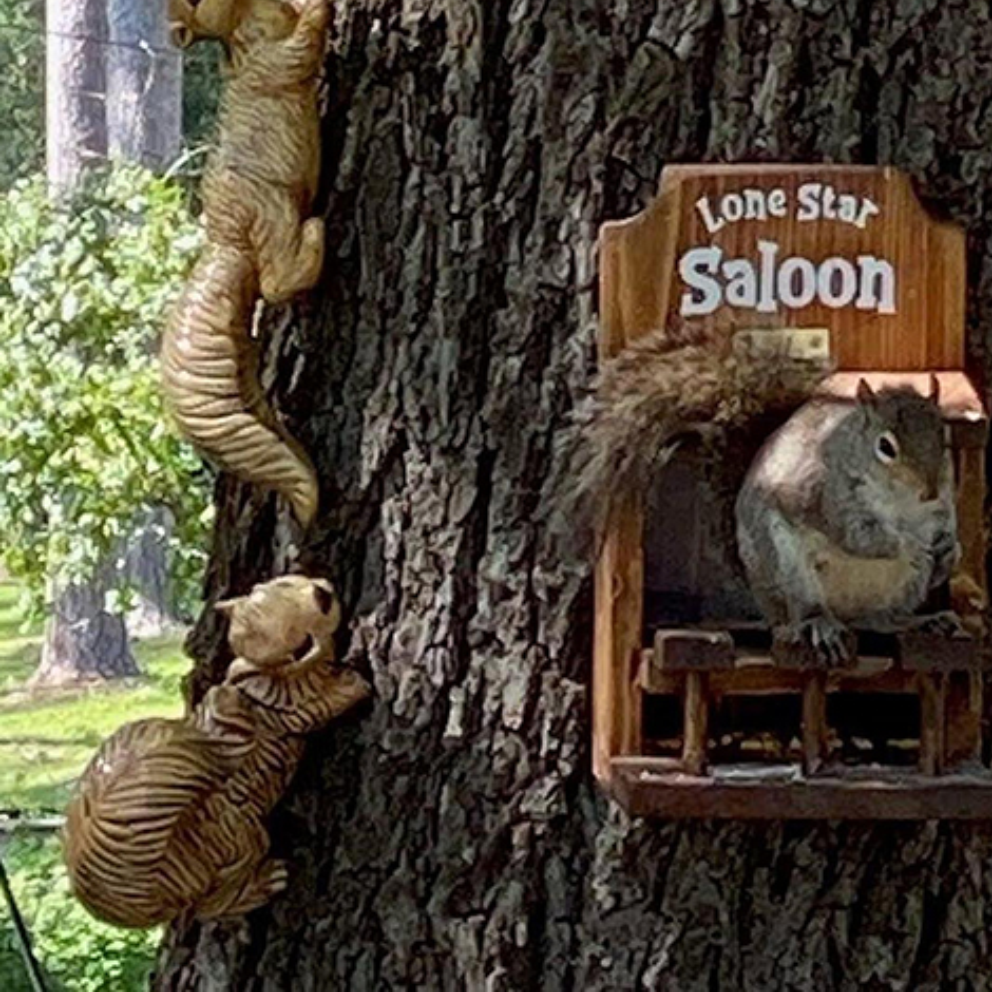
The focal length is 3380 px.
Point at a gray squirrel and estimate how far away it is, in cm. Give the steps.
Pixel: (794, 492)
Opposite edges: (596, 391), (950, 564)
Span in the image = √((950 − 596)² + (564 − 391)²) = 394 px
Physical span ≈ 23.8 cm
Depth = focal length × physical span / span in the image = 3380 × 23.8 / 394 = 204.2 cm
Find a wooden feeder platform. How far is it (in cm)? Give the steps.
Pixel: (813, 773)
Opposite edges: (615, 760), (974, 735)
Span in the image = √((974 − 615)² + (760 − 735)²) = 360 px
Physical span ≈ 21.8 cm
Depth = focal length × physical span / span in the image = 3380 × 21.8 / 360 = 204.7 cm
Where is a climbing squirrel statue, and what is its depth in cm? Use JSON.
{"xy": [245, 210], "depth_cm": 213.7}
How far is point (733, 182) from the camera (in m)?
2.083
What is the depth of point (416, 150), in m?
2.151
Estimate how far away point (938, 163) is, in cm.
210.8
